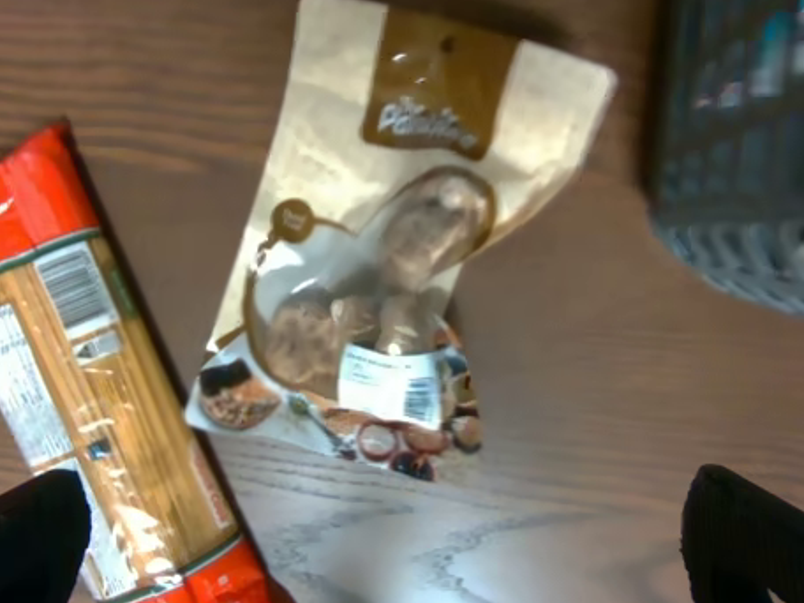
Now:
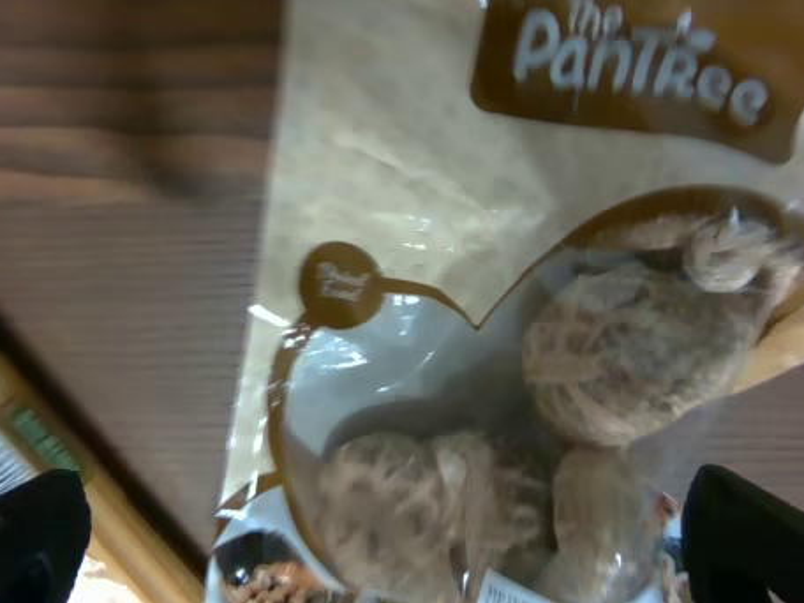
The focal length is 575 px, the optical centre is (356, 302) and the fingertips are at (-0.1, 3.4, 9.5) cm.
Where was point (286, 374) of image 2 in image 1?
[258, 266]
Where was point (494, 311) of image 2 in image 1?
[364, 228]
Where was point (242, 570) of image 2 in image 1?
[213, 389]
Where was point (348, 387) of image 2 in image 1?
[290, 277]
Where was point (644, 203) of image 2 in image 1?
[425, 176]
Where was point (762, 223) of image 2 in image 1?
[465, 178]
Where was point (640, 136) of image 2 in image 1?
[425, 150]
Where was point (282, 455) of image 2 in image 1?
[249, 314]
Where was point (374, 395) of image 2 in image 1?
[304, 284]
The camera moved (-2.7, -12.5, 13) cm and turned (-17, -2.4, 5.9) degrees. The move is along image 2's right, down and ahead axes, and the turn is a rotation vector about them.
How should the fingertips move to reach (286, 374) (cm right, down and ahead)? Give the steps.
Same point in image 1: (258, 266)
Lens distortion: small
With the camera's turn undone = (258, 266) rotated by (17, 2.4, -5.9) degrees = (265, 97)
Shift in y = 97 − 374 = -277 px
Pixels from centre = 97 − 302 = -205 px
Depth = (focal length × move down − pixels from centre × move ahead) / shift = (575 × (-12.5) − (-205) × 13) / (-277) = (-7187.5 − (-2665)) / (-277) = -4522.5 / (-277) = 16.3 cm
Right of the camera = (x − centre x) × depth / focal length = (286 − 356) × 16.3 / 575 = -2.0 cm
Down from the camera = (y − centre y) × depth / focal length = (374 − 302) × 16.3 / 575 = 2.0 cm
Offset = (right, down, depth) − fingertips = (-2.0, 2.0, 16.3) − (-0.1, 3.4, 9.5) = (-1.9, -1.4, 6.8) cm
Between the fingers? no
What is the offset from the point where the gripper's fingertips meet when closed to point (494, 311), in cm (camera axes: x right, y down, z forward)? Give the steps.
Same point in image 1: (364, 228)
Lens distortion: small
With the camera's turn undone = (364, 228) rotated by (17, 2.4, -5.9) degrees = (372, 40)
Shift in y = 40 − 311 = -271 px
Pixels from centre = 40 − 302 = -262 px
Depth = (focal length × move down − pixels from centre × move ahead) / shift = (575 × (-12.5) − (-262) × 13) / (-271) = (-7187.5 − (-3406)) / (-271) = -3781.5 / (-271) = 14.0 cm
Right of the camera = (x − centre x) × depth / focal length = (494 − 356) × 14.0 / 575 = 3.4 cm
Down from the camera = (y − centre y) × depth / focal length = (311 − 302) × 14.0 / 575 = 0.2 cm
Offset = (right, down, depth) − fingertips = (3.4, 0.2, 14.0) − (-0.1, 3.4, 9.5) = (3.5, -3.2, 4.5) cm
Between the fingers? no
